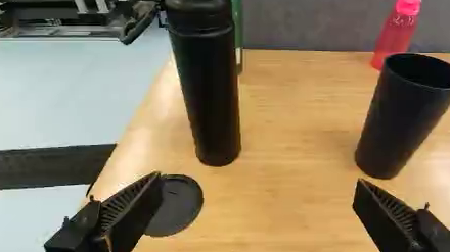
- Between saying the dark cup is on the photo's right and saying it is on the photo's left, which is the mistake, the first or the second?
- the second
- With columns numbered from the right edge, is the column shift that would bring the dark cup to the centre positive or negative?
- positive
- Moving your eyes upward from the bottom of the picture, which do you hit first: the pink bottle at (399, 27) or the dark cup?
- the dark cup
